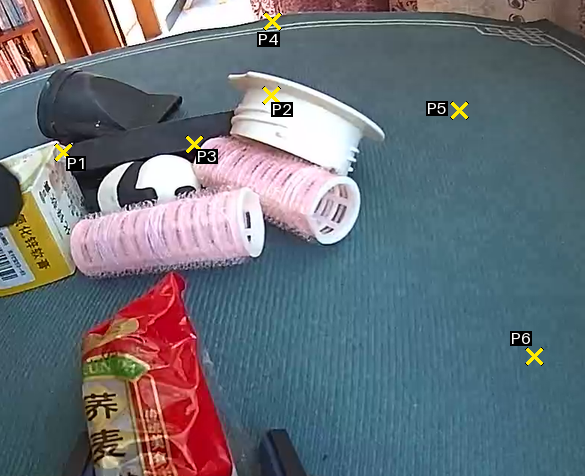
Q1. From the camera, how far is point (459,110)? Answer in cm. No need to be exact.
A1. 26 centimetres.

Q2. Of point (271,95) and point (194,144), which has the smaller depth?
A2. Point (271,95).

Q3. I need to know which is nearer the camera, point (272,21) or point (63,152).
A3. Point (63,152).

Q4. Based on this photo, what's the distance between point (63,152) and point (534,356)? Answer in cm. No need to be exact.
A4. 21 centimetres.

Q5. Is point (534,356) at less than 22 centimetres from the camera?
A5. Yes.

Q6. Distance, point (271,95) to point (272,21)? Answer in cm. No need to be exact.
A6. 34 centimetres.

